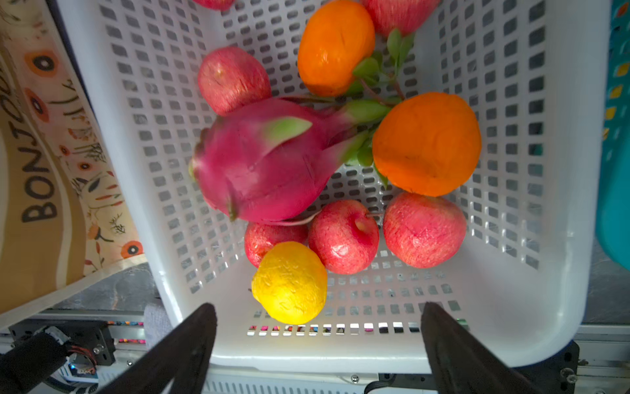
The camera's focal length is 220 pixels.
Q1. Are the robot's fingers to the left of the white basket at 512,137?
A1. Yep.

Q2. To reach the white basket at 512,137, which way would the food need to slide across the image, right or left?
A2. right

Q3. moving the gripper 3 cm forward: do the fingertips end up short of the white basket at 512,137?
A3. Yep.

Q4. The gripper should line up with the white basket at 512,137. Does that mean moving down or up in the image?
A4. up

